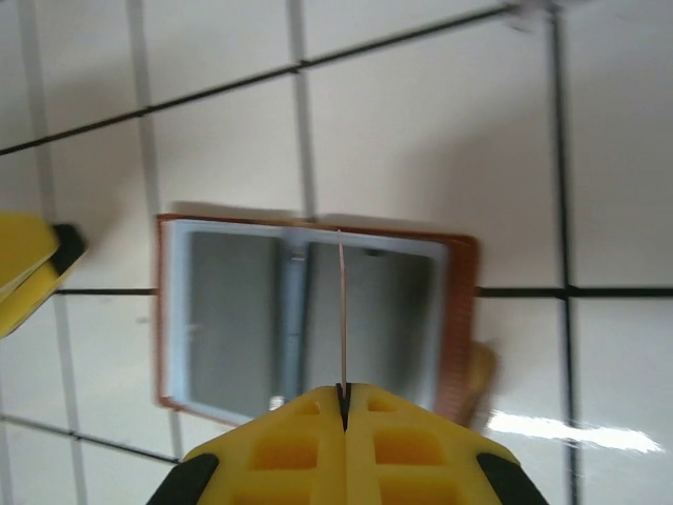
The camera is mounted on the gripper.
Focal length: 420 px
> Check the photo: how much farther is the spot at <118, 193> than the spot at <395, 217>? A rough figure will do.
0.07 m
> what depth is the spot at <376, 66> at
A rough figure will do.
0.17 m
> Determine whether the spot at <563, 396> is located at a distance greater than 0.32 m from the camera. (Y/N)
N
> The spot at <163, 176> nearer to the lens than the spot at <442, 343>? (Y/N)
N
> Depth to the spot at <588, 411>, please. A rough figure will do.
0.14 m
